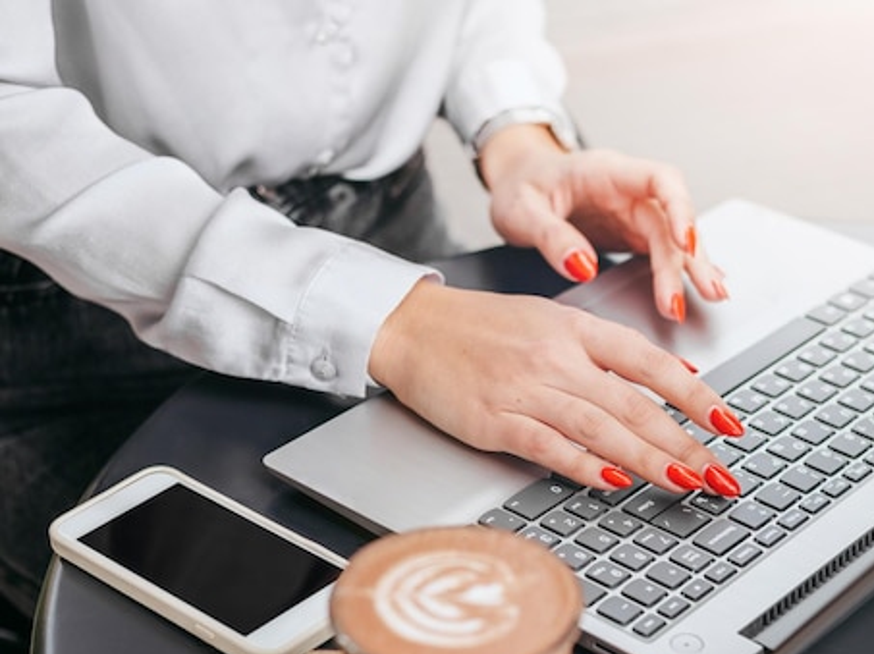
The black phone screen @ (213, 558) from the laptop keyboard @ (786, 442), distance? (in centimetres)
About 27.1 cm.
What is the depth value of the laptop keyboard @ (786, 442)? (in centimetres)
About 102.7 cm.
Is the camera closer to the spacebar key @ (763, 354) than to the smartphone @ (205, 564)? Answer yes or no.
No.
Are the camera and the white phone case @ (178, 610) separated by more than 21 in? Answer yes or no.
Yes.
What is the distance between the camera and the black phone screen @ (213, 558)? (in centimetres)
About 94.6 cm.
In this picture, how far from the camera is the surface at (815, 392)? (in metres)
About 1.069 m.
